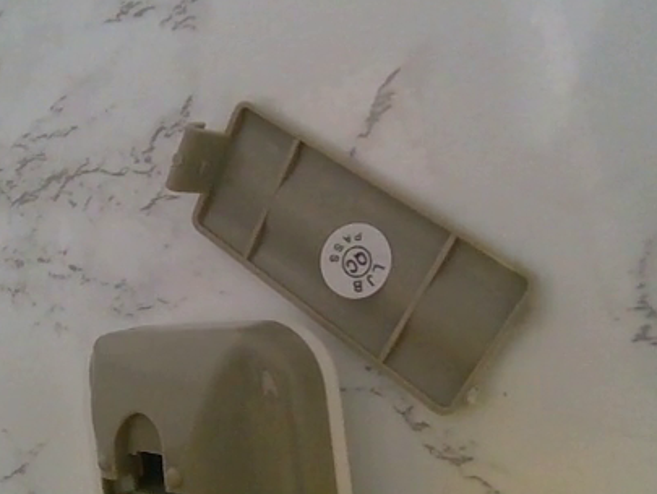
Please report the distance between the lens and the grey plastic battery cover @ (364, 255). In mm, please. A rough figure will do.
97 mm

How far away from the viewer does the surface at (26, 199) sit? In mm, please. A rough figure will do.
140 mm

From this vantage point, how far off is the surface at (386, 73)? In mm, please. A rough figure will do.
96 mm

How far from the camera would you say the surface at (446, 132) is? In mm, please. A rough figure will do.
92 mm

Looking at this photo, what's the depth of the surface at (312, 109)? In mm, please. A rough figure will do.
102 mm

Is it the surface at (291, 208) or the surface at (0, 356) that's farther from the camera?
The surface at (0, 356)

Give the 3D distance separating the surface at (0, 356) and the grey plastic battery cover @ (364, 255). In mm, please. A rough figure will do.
103 mm

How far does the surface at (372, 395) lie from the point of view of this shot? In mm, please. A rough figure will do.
99 mm

